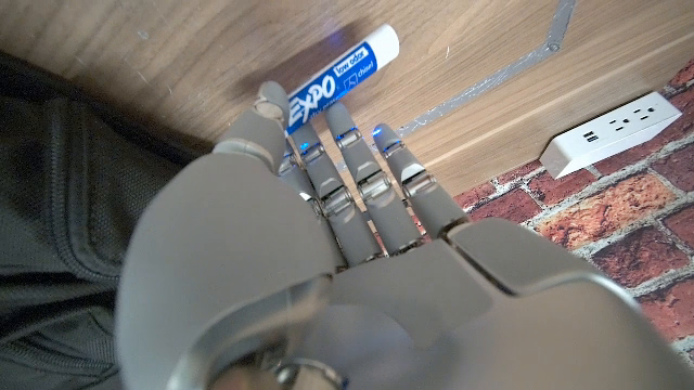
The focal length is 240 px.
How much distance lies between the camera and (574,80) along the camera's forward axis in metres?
0.284

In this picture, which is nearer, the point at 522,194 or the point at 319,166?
the point at 319,166

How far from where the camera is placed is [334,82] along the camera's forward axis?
0.450 ft

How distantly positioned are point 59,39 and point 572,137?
1.848 ft

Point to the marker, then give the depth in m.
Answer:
[342, 78], 0.137 m

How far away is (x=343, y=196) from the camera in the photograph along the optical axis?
125 millimetres

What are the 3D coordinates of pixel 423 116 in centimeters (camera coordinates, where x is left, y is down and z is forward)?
(-8.9, -8.5, 26.3)

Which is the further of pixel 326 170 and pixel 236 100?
pixel 236 100

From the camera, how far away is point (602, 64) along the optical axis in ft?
0.903

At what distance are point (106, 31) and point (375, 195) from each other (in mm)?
167

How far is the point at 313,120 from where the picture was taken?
22.5cm

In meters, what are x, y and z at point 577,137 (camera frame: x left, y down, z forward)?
(-0.363, -0.091, 0.371)

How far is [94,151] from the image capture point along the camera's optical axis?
0.116m

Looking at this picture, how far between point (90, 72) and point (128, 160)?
0.217 ft

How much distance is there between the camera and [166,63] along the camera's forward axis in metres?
0.152

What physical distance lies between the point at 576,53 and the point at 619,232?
302 mm

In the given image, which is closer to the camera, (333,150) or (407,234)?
(407,234)

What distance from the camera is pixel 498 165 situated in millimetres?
424
